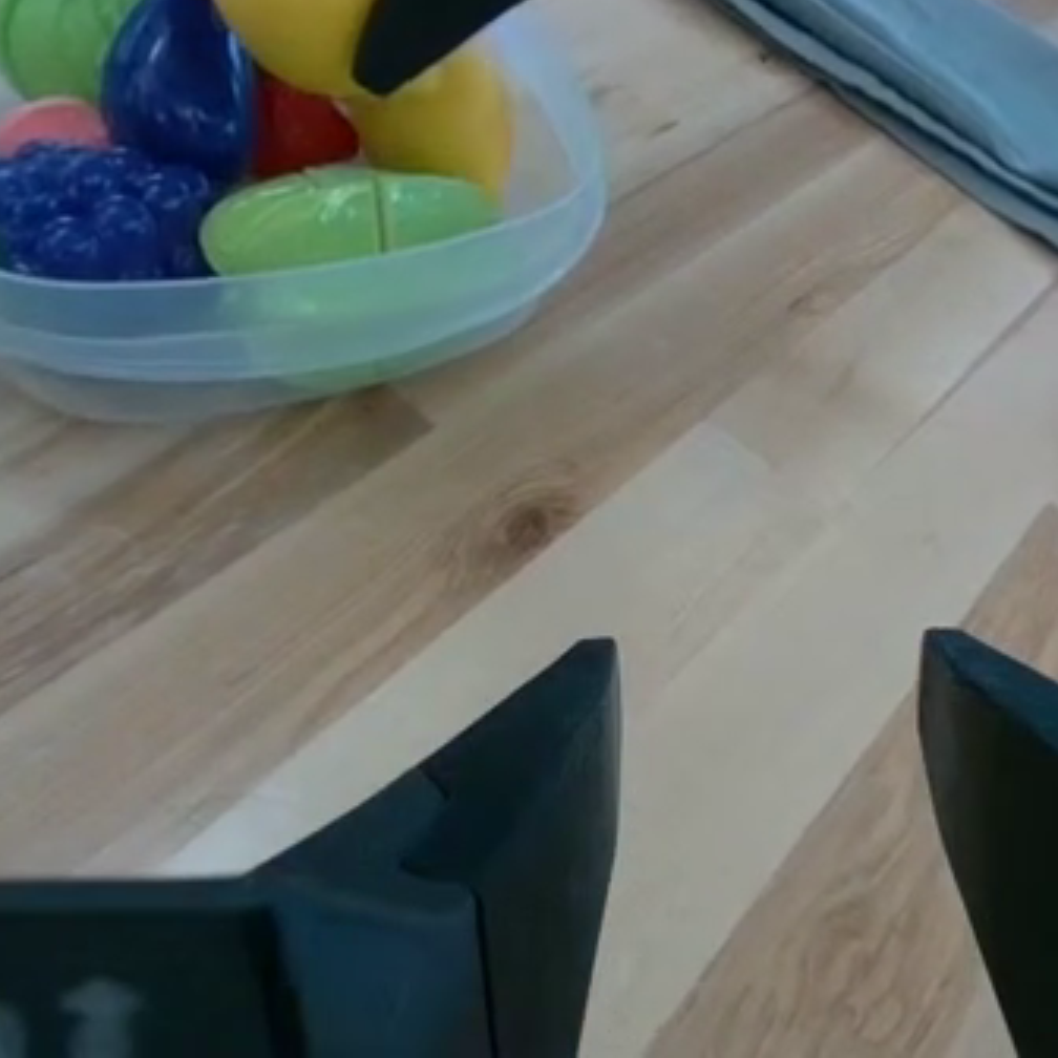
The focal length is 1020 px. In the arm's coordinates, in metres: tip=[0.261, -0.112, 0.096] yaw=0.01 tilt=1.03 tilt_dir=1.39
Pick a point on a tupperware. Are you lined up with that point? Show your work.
Tupperware: at (127, 351)
Going straight down, the gripper lands at: (552, 935)
Error right in the image ≈ -0.099 m
Error up in the image ≈ 0.092 m
Image right, in the arm's axes = (cos(yaw), sin(yaw)) = (cos(0.01), sin(0.01)) = (1.000, 0.010)
Image up, in the arm's axes = (-sin(yaw), cos(yaw)) = (-0.010, 1.000)
Move = error right × image right + error up × image up = -0.099 × (1.000, 0.010) + 0.092 × (-0.010, 1.000) = (-0.100, 0.091) m
Target = tip + move = (0.261, -0.112) + (-0.100, 0.091) = (0.161, -0.021) m
Distance to move = √((-0.100)² + 0.091²) = 0.135 m
Lined up (within 0.02 m)? 0.135 ≥ 0.02, so no
